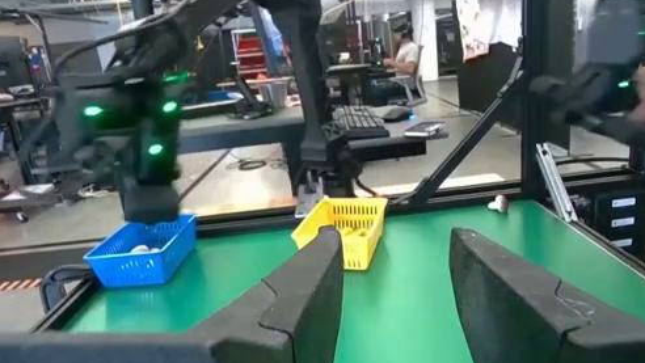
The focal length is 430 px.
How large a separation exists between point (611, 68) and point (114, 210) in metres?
3.738

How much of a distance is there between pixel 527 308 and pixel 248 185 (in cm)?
362.1

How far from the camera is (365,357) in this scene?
433 millimetres

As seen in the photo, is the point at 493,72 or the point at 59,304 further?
the point at 493,72

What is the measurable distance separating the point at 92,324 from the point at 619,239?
2.926 ft

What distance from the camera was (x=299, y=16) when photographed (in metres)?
0.647

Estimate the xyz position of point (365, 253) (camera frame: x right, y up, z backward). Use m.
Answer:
(0.060, -0.100, -0.592)

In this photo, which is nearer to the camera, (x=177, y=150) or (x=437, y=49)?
(x=177, y=150)

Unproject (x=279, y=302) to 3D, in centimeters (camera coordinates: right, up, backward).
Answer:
(-0.7, -1.9, -6.9)

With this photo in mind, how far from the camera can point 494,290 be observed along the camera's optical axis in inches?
3.00

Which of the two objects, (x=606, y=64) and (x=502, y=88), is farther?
(x=502, y=88)

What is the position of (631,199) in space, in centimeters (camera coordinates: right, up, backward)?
(58.4, -3.5, -75.3)

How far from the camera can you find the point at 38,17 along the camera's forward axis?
4625 millimetres

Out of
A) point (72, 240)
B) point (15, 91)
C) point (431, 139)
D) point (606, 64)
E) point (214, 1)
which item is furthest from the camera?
point (15, 91)

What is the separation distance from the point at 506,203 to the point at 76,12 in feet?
17.672

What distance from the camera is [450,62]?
15.655ft

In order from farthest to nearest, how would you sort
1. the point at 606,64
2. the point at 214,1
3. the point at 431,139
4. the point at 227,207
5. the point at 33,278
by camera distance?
the point at 33,278 > the point at 431,139 > the point at 227,207 > the point at 214,1 > the point at 606,64

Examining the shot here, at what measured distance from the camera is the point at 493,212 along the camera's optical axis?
2.388 feet

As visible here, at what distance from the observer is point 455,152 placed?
2.480 feet

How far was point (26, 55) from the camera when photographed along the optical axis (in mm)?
3756

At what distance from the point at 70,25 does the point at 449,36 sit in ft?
13.699

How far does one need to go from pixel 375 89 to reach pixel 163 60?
3.821 meters

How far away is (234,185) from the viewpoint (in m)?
3.681
